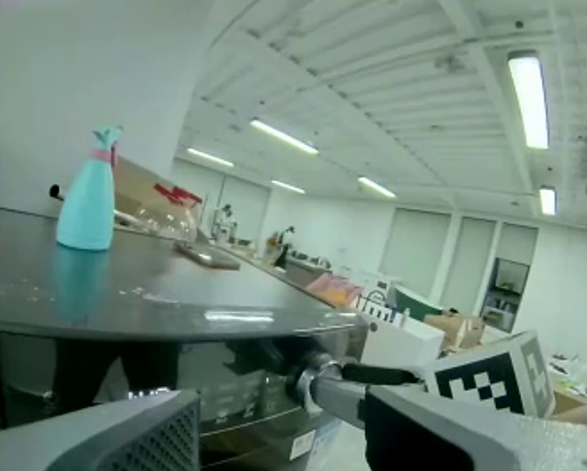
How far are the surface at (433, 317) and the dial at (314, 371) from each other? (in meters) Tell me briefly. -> Estimated: 5.0 m.
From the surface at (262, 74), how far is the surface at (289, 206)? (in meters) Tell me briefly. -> Approximately 3.8 m.
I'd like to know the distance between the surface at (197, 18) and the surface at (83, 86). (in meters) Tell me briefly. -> Around 0.9 m, point to point.
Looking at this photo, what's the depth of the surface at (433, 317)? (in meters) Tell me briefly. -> The depth is 4.4 m.
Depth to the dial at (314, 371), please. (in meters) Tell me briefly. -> Close to 0.3 m.
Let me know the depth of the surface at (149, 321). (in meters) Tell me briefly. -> About 0.2 m from the camera.
